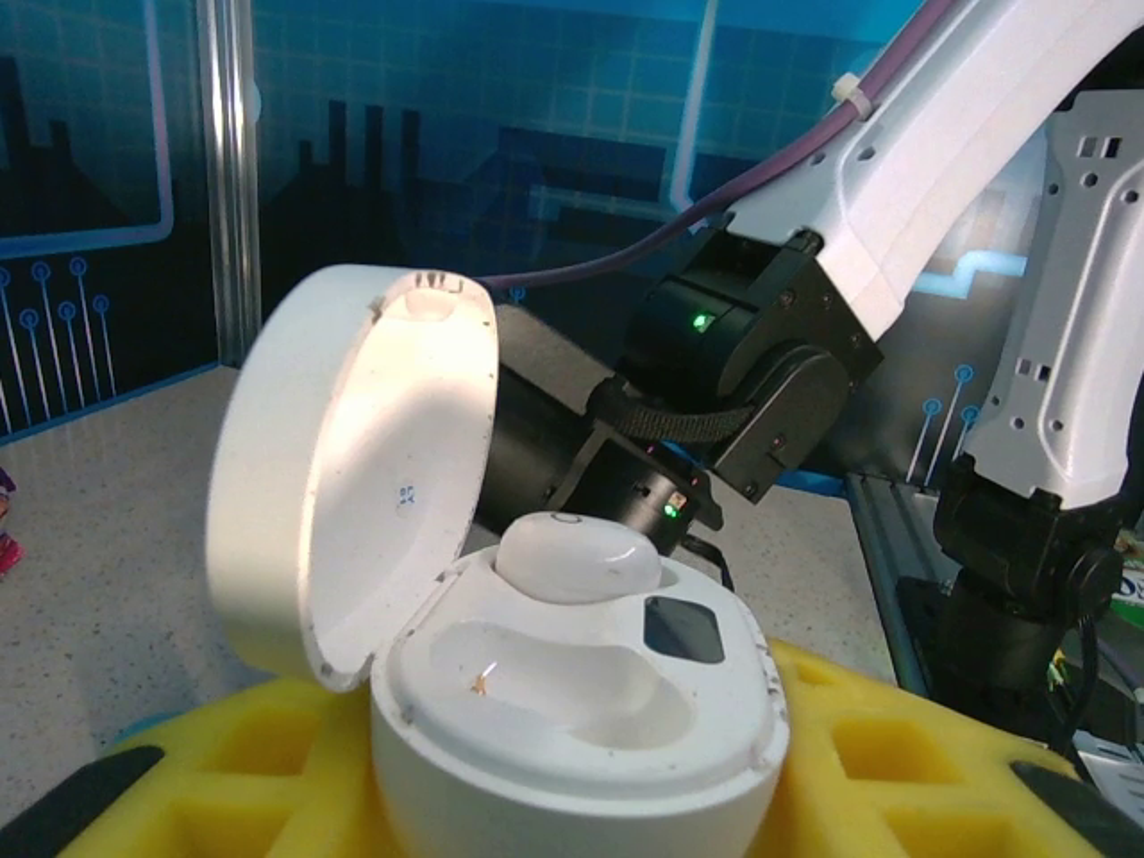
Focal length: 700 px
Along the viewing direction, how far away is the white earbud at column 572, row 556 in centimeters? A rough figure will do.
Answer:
Roughly 8 centimetres.
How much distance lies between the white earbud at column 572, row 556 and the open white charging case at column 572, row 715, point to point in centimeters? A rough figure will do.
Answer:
Roughly 2 centimetres.
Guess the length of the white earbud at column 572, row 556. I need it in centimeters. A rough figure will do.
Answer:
Roughly 2 centimetres.
